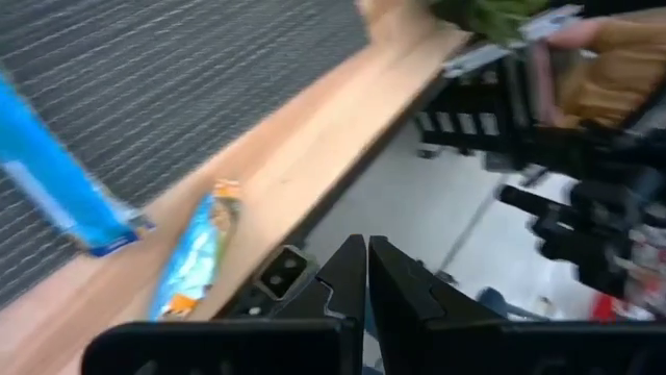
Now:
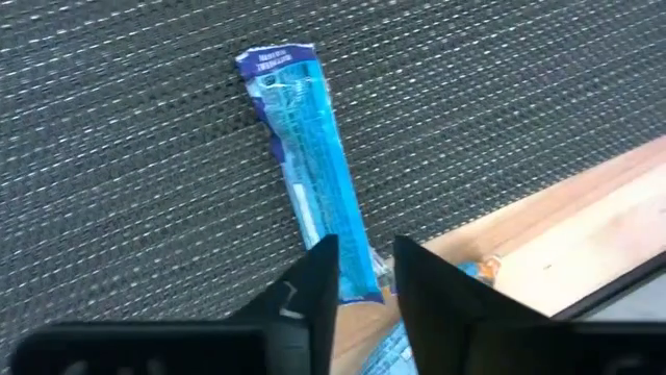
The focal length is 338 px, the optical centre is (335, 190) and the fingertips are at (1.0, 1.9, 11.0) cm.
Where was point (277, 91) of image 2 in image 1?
out of view
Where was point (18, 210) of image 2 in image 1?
out of view
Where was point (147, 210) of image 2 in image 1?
out of view
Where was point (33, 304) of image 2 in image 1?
out of view
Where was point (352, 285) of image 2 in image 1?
[102, 231]
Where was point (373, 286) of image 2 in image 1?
[123, 226]
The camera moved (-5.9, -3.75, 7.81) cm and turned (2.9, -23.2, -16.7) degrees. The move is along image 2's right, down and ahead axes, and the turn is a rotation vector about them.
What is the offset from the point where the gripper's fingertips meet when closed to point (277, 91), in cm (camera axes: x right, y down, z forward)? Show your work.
In image 1: out of view, so can't triangulate
Estimated depth ≈ 13.1 cm
Right of the camera = (x - centre x) * depth / focal length = (277 - 335) * 13.1 / 338 = -2.2 cm
Down from the camera = (y - centre y) * depth / focal length = (91 - 190) * 13.1 / 338 = -3.8 cm
From the fingertips = (right, down, depth) - fingertips = (-2.2, -3.8, 13.1) - (1.0, 1.9, 11.0) = (-3.2, -5.7, 2.1) cm
Is that point where the fingertips would close? no
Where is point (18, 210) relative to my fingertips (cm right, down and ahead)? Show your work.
In image 1: out of view, so can't triangulate
Estimated depth ≈ 13.7 cm
Right of the camera ≈ -13.0 cm
Down from the camera ≈ 0.8 cm
From the fingertips = (right, down, depth) - fingertips = (-13.0, 0.8, 13.7) - (1.0, 1.9, 11.0) = (-14.0, -1.1, 2.7) cm
Is that point where the fingertips would close? no
